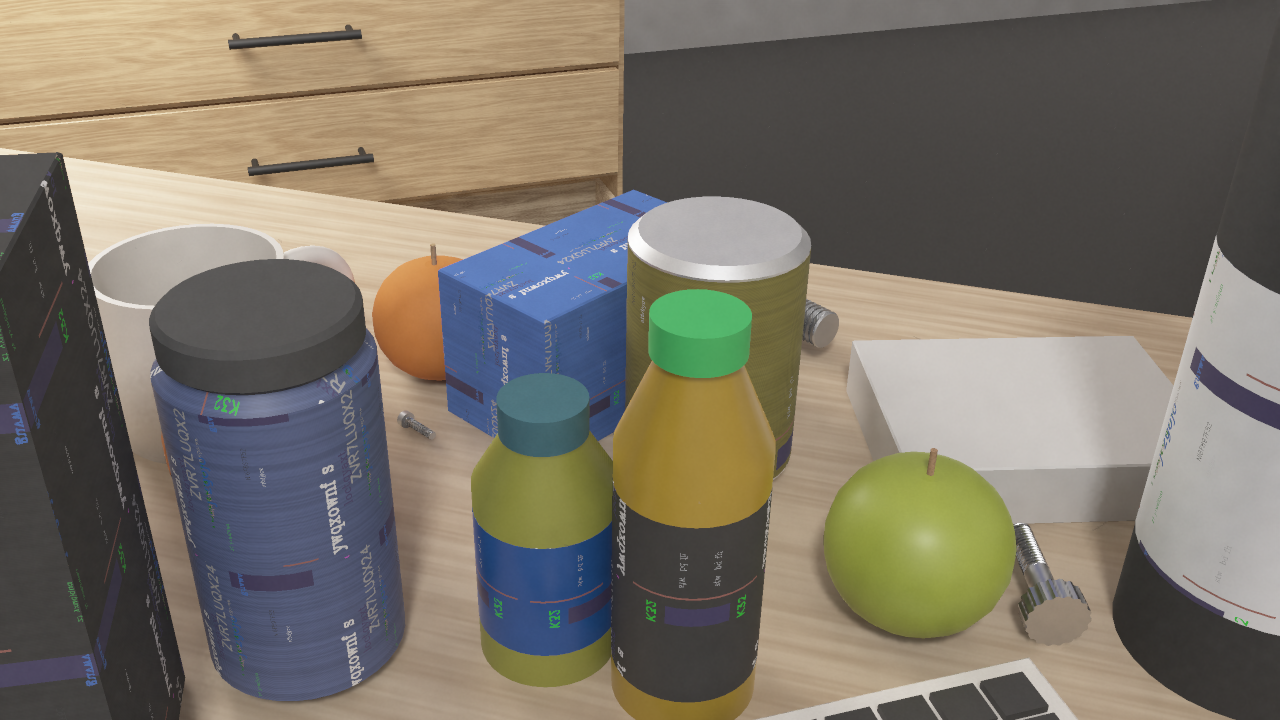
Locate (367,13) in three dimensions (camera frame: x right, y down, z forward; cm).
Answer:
(-31.8, -40.5, 144.9)

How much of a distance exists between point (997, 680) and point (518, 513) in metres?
0.170

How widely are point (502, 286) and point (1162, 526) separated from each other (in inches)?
10.79

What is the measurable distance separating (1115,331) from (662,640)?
1.230 feet

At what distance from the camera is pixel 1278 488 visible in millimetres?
382

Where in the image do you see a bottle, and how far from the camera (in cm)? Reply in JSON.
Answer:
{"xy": [690, 517], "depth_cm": 36.9}

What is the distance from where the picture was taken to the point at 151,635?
0.387 m

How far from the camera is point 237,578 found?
0.391m

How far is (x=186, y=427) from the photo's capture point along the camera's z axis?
365 millimetres

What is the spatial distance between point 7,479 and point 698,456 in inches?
7.08

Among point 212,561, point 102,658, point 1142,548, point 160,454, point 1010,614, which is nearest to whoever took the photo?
point 102,658

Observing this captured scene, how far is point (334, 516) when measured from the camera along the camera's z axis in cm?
38.7

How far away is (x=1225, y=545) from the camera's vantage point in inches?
15.80

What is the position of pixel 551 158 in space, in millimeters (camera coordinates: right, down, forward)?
(-116, -263, 1622)

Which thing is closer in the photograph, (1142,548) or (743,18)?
(1142,548)

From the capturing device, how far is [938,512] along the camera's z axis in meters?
0.425

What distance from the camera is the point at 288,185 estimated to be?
1.518 m

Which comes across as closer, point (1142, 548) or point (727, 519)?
point (727, 519)
